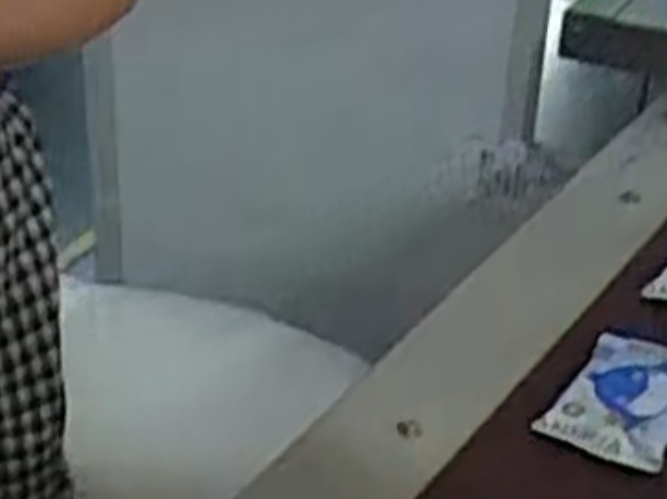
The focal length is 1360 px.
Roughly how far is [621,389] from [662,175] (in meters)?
0.459

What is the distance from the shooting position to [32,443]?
98.8cm

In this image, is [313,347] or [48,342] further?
[313,347]

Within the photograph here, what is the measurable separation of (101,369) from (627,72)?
0.693 m

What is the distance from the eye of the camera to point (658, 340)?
1.081m

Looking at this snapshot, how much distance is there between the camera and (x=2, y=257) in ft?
3.054

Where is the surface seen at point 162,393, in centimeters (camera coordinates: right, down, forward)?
(-18.8, 15.9, 148.4)

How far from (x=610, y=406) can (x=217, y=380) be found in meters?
0.632

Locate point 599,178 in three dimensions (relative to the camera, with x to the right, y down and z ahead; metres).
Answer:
(0.261, -0.069, 1.373)

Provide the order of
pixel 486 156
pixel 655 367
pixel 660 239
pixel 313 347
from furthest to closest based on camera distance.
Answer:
pixel 486 156
pixel 313 347
pixel 660 239
pixel 655 367

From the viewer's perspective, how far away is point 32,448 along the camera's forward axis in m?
0.990

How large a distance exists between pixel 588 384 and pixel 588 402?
20 millimetres

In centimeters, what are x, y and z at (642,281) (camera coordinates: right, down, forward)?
(25.7, 2.7, 116.7)

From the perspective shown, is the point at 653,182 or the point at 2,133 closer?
the point at 2,133

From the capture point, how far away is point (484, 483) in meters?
0.931

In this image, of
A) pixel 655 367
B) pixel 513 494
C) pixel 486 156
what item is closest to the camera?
pixel 513 494

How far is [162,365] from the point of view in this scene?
1.471 meters

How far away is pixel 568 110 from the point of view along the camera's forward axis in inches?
63.26

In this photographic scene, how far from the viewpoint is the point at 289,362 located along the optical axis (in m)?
1.567

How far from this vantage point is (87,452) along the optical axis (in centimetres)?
146.3

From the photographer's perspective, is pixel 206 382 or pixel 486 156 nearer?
pixel 206 382

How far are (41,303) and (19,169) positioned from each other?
99mm

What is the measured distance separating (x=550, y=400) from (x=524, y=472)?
7.7cm
